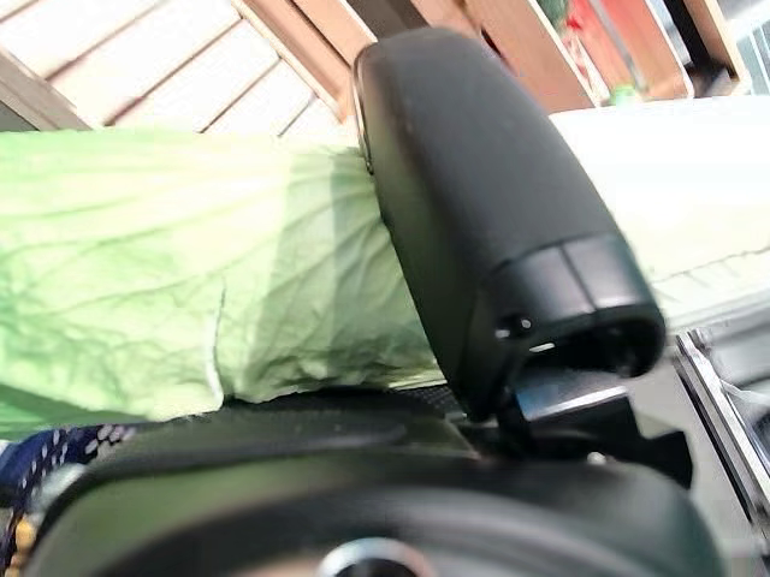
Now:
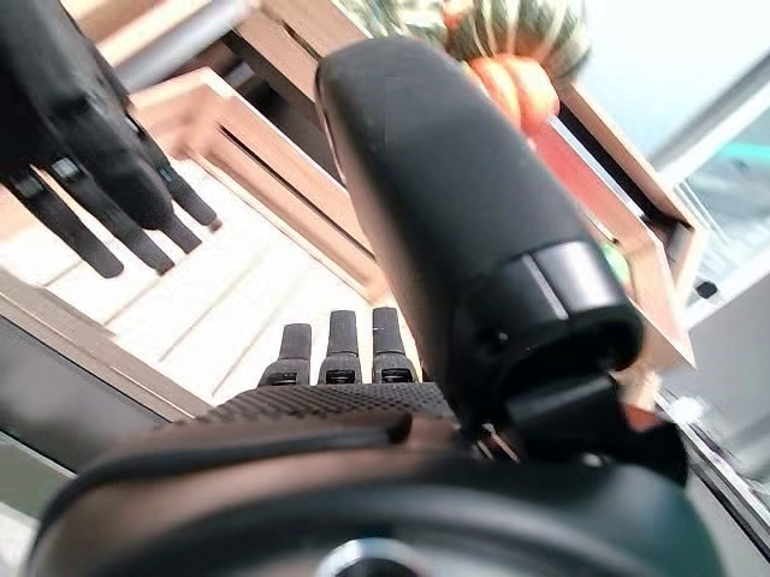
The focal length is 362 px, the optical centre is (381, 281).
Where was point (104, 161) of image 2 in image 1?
out of view
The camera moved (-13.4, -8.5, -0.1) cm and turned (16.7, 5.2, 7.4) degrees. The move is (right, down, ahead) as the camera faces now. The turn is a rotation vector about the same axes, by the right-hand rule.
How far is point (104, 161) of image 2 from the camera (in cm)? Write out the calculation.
In image 1: out of view, so can't triangulate
Estimated depth: about 14.5 cm
